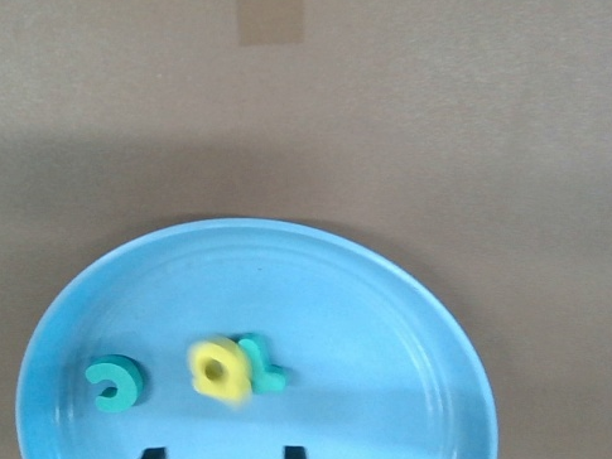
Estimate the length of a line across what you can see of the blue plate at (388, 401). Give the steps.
Actual size: about 19.1 cm
Edges: (22, 453), (471, 345)
Size in pixels = sqrt((471 - 22)^2 + (453 - 345)^2) = 462 px
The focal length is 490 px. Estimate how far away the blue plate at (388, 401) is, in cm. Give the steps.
Depth = focal length * actual size / size in pixels = 490 * 19.1 / 462 = 20.3 cm
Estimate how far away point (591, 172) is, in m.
0.18
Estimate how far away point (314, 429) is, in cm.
21.5
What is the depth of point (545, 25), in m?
0.17
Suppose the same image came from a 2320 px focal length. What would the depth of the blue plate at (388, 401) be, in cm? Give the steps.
Depth = focal length * actual size / size in pixels = 2320 * 19.1 / 462 = 95.9 cm
